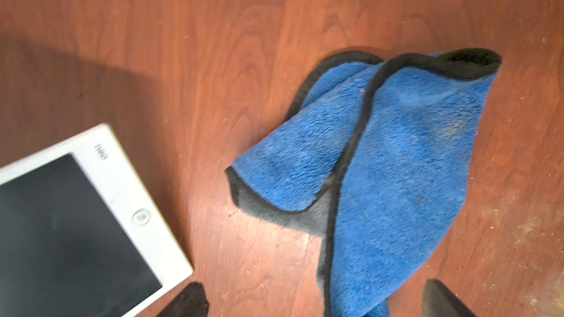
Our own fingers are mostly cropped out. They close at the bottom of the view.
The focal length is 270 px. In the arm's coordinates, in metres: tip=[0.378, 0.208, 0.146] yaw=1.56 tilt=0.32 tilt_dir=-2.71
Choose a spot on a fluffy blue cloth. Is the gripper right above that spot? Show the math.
Fluffy blue cloth: pixel (357, 175)
Going straight down, the gripper lands at: (341, 197)
Error right in the picture ≈ 0.011 m
Error up in the picture ≈ 0.015 m
Picture right, in the arm's axes = (cos(yaw), sin(yaw)) = (cos(1.56), sin(1.56)) = (0.011, 1.000)
Picture up, in the arm's axes = (-sin(yaw), cos(yaw)) = (-1.000, 0.011)
Move = error right × picture right + error up × picture up = 0.011 × (0.011, 1.000) + 0.015 × (-1.000, 0.011) = (-0.015, 0.011) m
Goal = tip + move = (0.378, 0.208) + (-0.015, 0.011) = (0.363, 0.219) m
Length of the move = √((-0.015)² + 0.011²) = 0.019 m
Lined up (within 0.02 m)? 0.019 < 0.02, so yes
